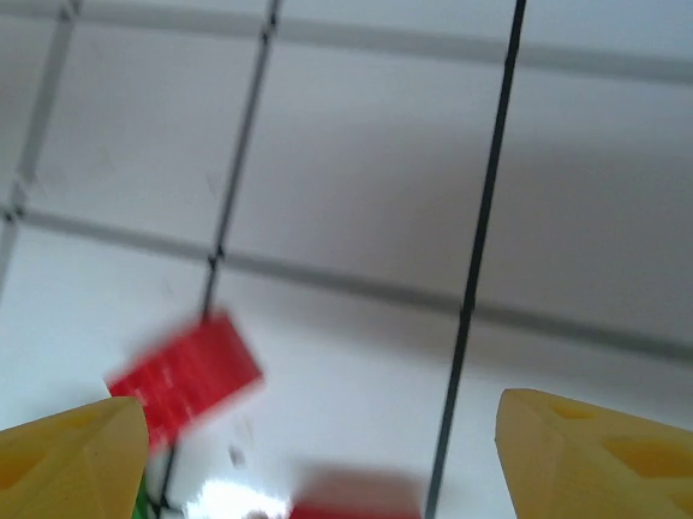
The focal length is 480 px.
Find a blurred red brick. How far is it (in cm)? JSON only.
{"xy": [183, 379], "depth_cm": 17.2}
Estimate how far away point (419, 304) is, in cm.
17.8
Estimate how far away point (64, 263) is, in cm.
20.7
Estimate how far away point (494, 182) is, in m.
0.18
